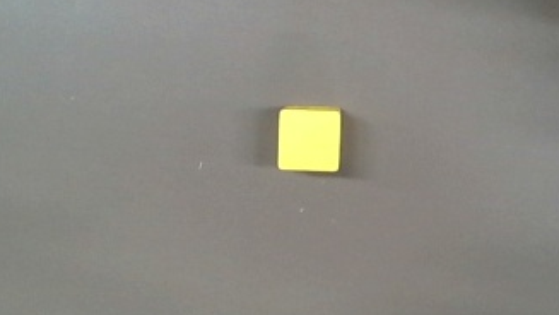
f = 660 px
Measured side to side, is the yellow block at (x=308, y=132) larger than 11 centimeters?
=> no
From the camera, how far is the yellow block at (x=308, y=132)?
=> About 532 millimeters.
